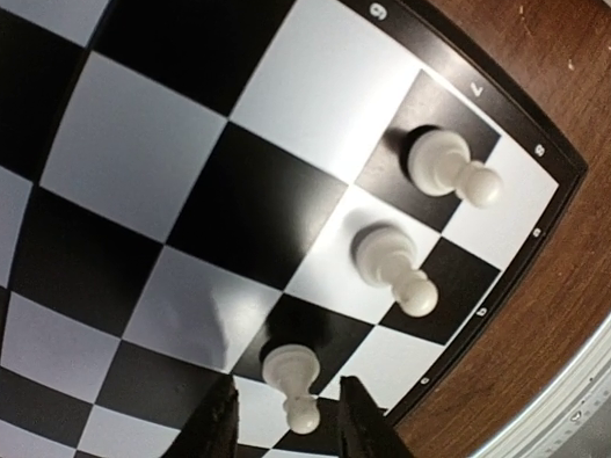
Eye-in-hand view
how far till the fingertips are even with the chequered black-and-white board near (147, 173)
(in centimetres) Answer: Estimated 1.0 cm.
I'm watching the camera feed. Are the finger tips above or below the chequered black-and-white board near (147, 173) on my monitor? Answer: In the image, the finger tips are below the chequered black-and-white board near (147, 173).
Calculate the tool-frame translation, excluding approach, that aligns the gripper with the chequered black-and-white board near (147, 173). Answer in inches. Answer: It's 1.2 in left and 2.3 in up in the gripper's frame.
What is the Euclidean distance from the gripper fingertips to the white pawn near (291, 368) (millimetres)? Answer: 7 mm, roughly.
